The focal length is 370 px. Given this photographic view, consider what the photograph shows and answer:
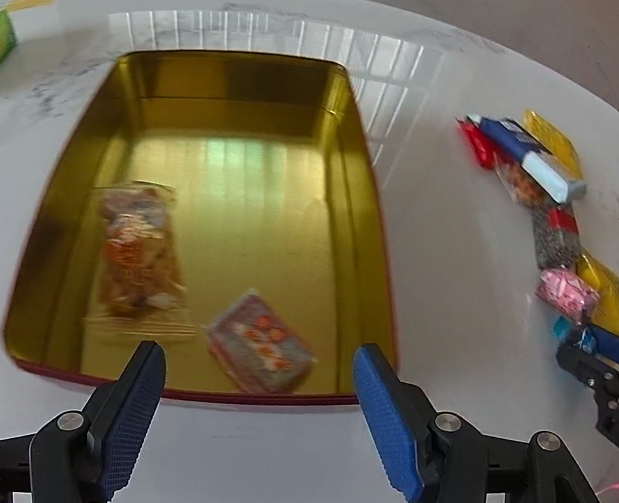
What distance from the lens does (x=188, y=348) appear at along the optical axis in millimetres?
181

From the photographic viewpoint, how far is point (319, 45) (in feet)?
1.192

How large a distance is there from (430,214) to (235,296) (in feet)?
0.501

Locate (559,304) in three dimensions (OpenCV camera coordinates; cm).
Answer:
(17.9, 3.6, 21.8)

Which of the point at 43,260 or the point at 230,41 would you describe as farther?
the point at 230,41

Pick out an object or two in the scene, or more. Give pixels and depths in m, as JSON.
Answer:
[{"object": "gold-lined toffee tin", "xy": [369, 181], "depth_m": 0.201}, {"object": "grey-pink packet", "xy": [261, 346], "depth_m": 0.166}]

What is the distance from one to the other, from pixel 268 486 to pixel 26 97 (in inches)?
15.11

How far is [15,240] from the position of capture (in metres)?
0.189

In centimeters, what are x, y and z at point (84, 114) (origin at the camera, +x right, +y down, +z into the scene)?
(-13.5, -8.6, 18.5)

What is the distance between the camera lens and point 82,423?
0.064 metres

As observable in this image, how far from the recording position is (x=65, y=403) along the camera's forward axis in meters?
0.152

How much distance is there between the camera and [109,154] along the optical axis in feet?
0.753

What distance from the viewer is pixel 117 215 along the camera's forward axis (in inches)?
7.29

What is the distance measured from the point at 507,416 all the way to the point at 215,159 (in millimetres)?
264

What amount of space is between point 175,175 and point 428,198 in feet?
0.606

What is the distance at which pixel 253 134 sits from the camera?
0.885 feet

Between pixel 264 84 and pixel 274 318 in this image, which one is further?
pixel 264 84

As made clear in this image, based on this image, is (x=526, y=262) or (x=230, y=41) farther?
(x=230, y=41)
